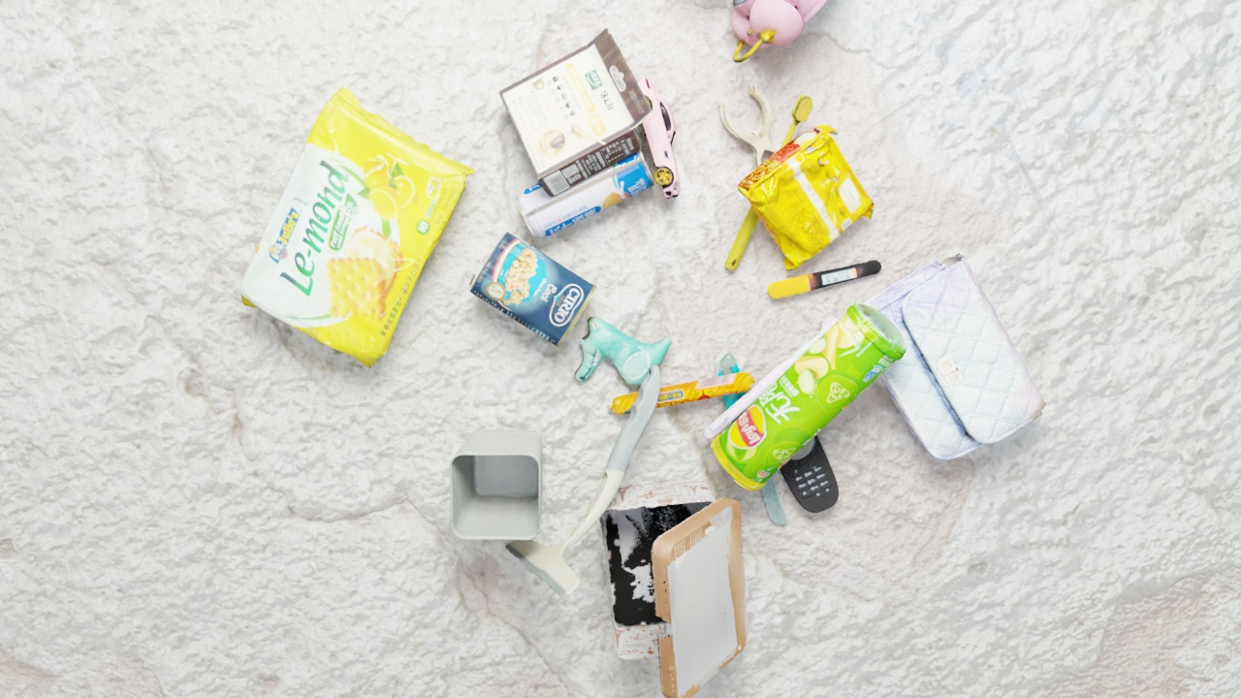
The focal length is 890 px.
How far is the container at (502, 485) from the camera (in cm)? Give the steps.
Edge pixels: (496, 430), (496, 540)
Real size across the view: about 11.5 cm
Size in the image = 540 - 430 = 110 px
Distance = focal length * real size / size in the image = 890 * 11.5 / 110 = 93.0 cm
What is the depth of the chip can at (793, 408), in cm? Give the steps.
Edge pixels: (722, 468), (886, 317)
Real size across the view: about 22.6 cm
Size in the image = sqrt((886 - 722)^2 + (468 - 317)^2) = 223 px
Distance = focal length * real size / size in the image = 890 * 22.6 / 223 = 90.2 cm
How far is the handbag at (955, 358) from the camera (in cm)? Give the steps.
Edge pixels: (901, 279), (994, 443)
Real size across the view: about 19.8 cm
Size in the image = sqrt((994 - 901)^2 + (443 - 279)^2) = 189 px
Distance = focal length * real size / size in the image = 890 * 19.8 / 189 = 93.2 cm
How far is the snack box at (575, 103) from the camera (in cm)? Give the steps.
Edge pixels: (523, 145), (639, 83)
Real size across the view: about 12.8 cm
Size in the image = sqrt((639 - 523)^2 + (145 - 83)^2) = 132 px
Distance = focal length * real size / size in the image = 890 * 12.8 / 132 = 86.3 cm
